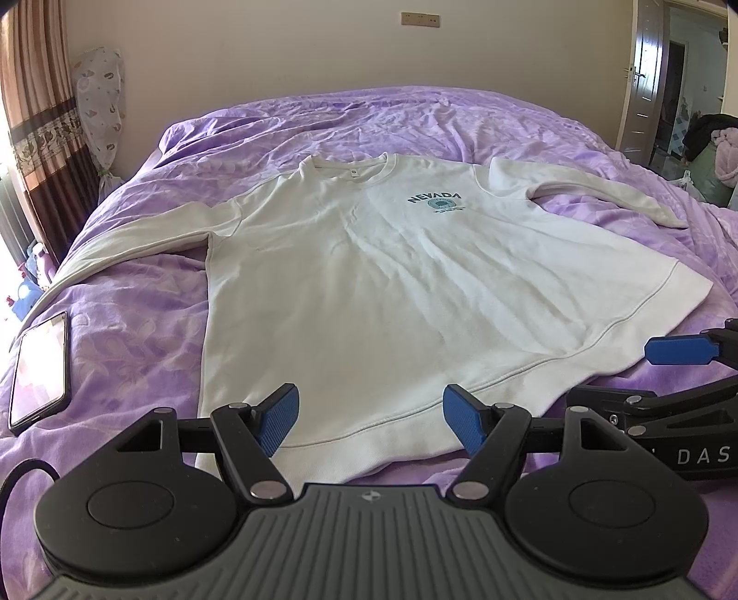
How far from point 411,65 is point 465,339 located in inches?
81.74

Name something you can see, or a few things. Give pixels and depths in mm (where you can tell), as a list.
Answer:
- phone (39, 369)
- covered fan (102, 106)
- open door (655, 79)
- white long-sleeved sweatshirt (392, 277): 375 mm
- purple bedspread (139, 333): 253 mm

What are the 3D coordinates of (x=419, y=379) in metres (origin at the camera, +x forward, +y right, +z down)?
(0.280, 0.041, 0.059)

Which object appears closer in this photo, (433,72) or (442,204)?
(442,204)

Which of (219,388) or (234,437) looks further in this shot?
(219,388)

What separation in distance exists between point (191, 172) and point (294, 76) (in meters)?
1.508

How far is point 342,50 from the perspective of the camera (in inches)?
62.75

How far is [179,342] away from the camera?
26.0 centimetres

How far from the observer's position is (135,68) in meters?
1.268

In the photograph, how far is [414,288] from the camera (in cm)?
35.9

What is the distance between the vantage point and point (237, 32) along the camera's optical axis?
1.366 meters

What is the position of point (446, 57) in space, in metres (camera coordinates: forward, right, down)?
(1.696, 0.484, -1.577)

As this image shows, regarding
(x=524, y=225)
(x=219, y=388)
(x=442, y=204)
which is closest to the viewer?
(x=219, y=388)

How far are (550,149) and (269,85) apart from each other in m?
1.663

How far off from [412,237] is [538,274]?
0.564 ft

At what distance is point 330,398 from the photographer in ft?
0.861

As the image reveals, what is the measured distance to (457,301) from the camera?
0.339 m

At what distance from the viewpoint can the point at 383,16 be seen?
58.48 inches
